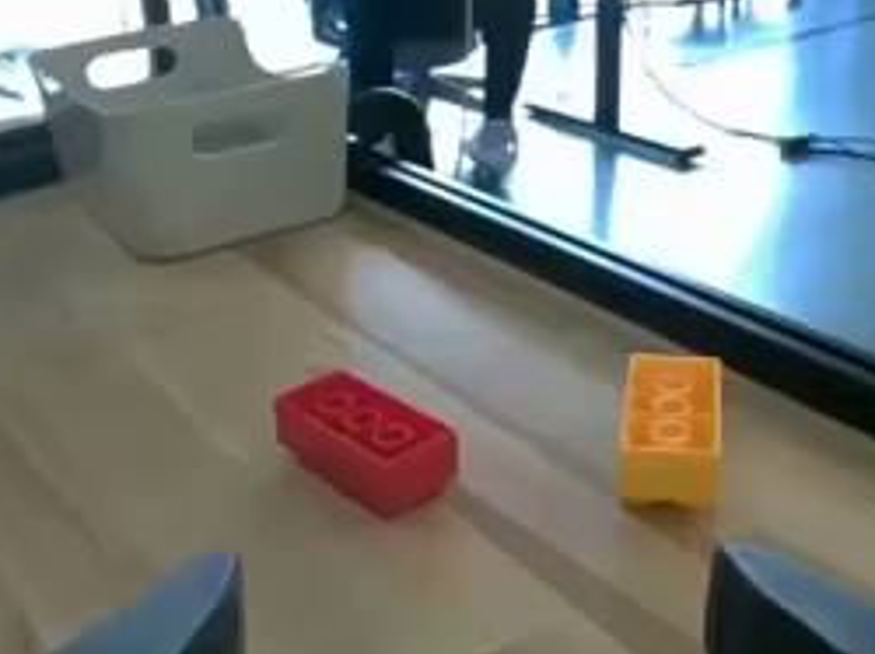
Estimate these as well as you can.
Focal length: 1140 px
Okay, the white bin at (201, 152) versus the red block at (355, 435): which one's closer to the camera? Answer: The red block.
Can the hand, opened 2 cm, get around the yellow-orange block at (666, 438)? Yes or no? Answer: No.
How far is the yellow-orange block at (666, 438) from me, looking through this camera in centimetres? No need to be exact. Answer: Approximately 37 cm.
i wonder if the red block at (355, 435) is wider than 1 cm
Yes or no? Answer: Yes.
